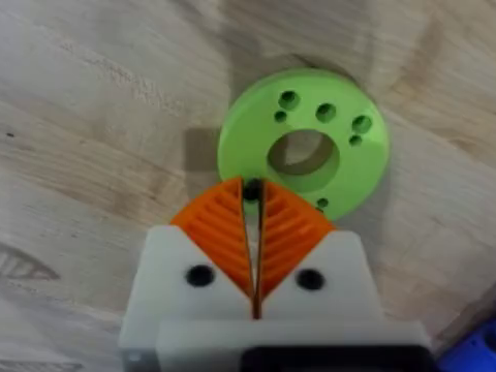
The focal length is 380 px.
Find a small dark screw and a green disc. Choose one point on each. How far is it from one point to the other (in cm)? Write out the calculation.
Small dark screw: pixel (199, 275), depth ≈ 14.6 cm
Green disc: pixel (305, 98), depth ≈ 17.9 cm
Offset across the image ≈ 8.8 cm
Depth offset = 17.9 - 14.6 = 3.3 cm
Distance = √(offset across the image² + depth offset²) = √(8.8² + 3.3²) = 9.4 cm
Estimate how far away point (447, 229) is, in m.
0.248
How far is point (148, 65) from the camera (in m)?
0.189
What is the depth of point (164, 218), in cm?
23.8
